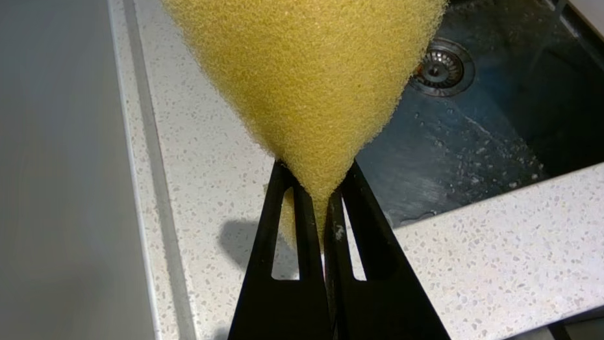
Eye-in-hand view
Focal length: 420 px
Q1. In terms of depth, which comes first from the camera: pixel column 587, row 253 or pixel column 535, row 41?
A1. Looks like pixel column 587, row 253.

Q2. Distance from camera to pixel column 450, row 282: does it exceed 600 mm? Return a boolean.
A2. false

Q3. Tell me which of pixel column 547, row 34 and pixel column 224, row 287 sits nearer to the lens.
A3. Pixel column 224, row 287 is in front.

Q4. Depth of pixel column 491, row 307 from the viewer, in mm?
A4. I'd say 317 mm.

